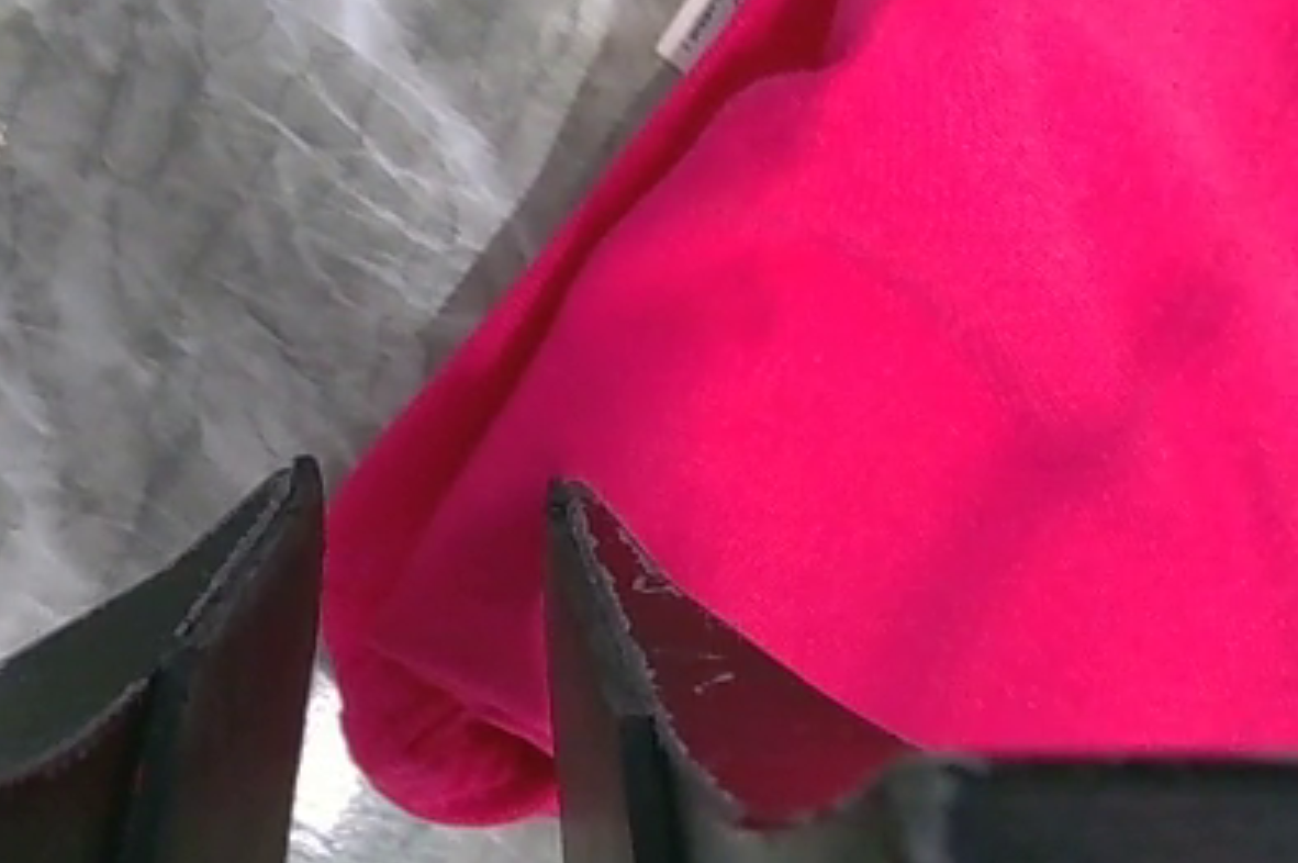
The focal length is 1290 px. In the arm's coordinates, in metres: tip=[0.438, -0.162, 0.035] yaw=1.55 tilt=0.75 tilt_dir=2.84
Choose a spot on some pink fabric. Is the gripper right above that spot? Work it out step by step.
Pink fabric: pixel (1039, 334)
Where the gripper would land: (416, 483)
Gap right in the picture ≈ 0.071 m
Gap up in the picture ≈ 0.019 m
Picture right, in the arm's axes = (cos(yaw), sin(yaw)) = (cos(1.55), sin(1.55)) = (0.021, 1.000)
Picture up, in the arm's axes = (-sin(yaw), cos(yaw)) = (-1.000, 0.021)
Move = gap right · picture right + gap up · picture up = 0.071 · (0.021, 1.000) + 0.019 · (-1.000, 0.021) = (-0.018, 0.071) m
New position = tip + move = (0.438, -0.162) + (-0.018, 0.071) = (0.420, -0.091) m
Length of the move = √((-0.018)² + 0.071²) = 0.073 m
Lined up (within 0.02 m)? 0.073 ≥ 0.02, so no
